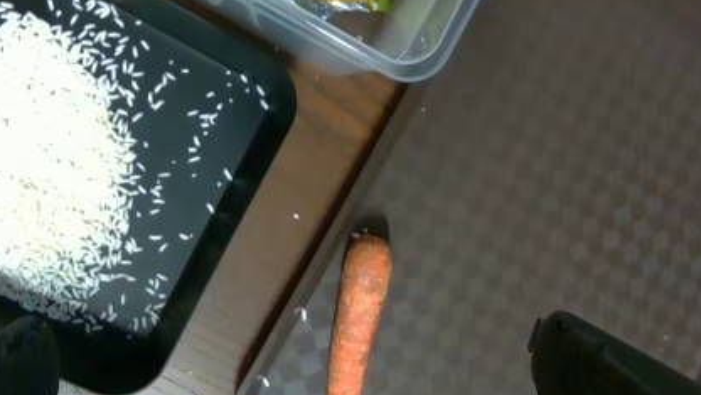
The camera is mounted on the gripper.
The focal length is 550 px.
To bring the tool in line with the carrot @ (366, 269), nudge it right.
Depth-wise, along the approach, the carrot @ (366, 269) lies in front of the fingers by 17.2 centimetres.
